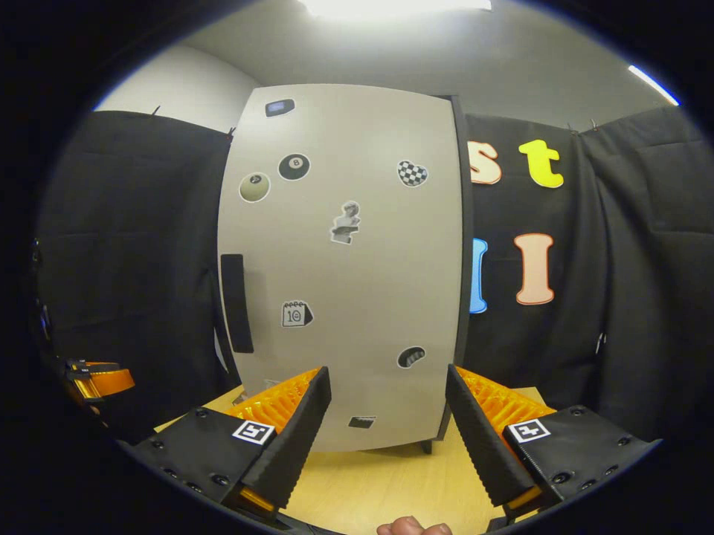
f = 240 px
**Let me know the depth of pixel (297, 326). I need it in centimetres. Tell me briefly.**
Close to 28.7 cm.

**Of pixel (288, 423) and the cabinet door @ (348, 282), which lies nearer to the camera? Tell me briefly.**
pixel (288, 423)

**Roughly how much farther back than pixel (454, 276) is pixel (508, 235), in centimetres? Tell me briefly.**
44.0 cm, approximately.

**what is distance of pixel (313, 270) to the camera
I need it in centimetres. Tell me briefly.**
The depth is 28.4 cm.

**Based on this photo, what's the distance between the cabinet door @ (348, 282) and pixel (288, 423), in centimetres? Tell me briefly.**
Around 21.8 cm.

